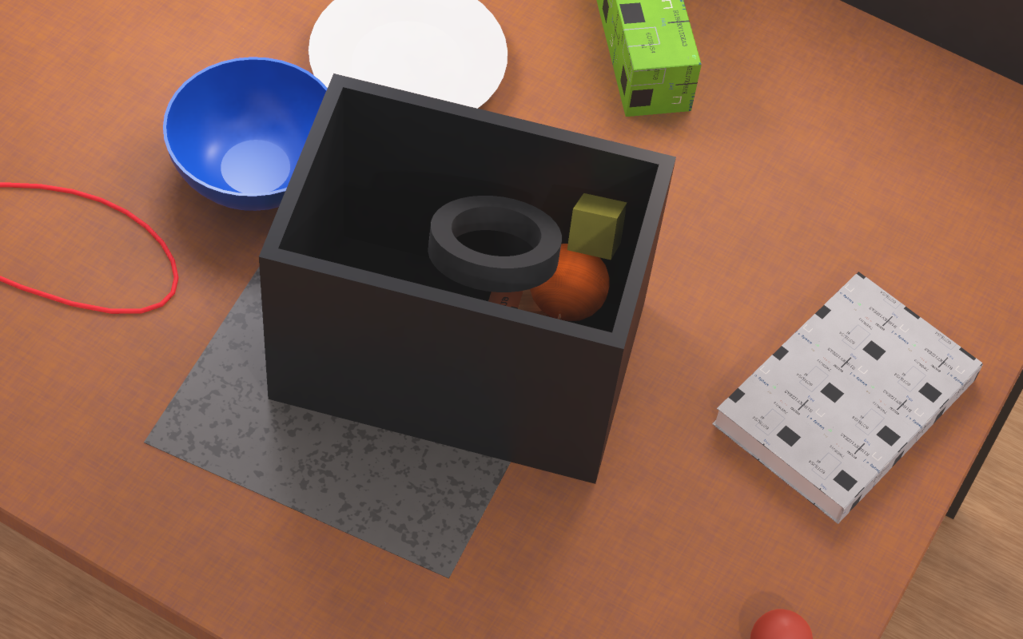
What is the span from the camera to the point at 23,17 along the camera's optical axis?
2021 mm

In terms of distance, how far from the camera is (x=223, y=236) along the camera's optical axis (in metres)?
1.890

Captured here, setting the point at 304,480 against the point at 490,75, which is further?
the point at 490,75

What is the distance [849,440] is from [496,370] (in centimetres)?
33.8

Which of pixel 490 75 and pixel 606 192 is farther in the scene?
pixel 490 75

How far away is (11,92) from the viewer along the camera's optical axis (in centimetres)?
196.8

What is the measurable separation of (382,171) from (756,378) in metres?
0.382

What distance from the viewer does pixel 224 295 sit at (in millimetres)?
1855

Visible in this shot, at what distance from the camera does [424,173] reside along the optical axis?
70.23 inches

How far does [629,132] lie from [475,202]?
0.315 m

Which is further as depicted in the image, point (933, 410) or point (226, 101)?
point (226, 101)

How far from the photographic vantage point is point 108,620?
99.88 inches

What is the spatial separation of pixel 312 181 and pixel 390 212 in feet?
0.555

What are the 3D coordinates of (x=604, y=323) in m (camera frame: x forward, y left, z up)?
(1.860, -0.086, -0.004)

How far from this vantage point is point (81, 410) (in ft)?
5.834

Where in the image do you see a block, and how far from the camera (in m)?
(596, 226), 1.700 m

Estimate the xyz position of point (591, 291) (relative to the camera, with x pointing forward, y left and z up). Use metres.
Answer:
(1.713, -0.068, 0.023)

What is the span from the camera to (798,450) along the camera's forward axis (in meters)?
1.771
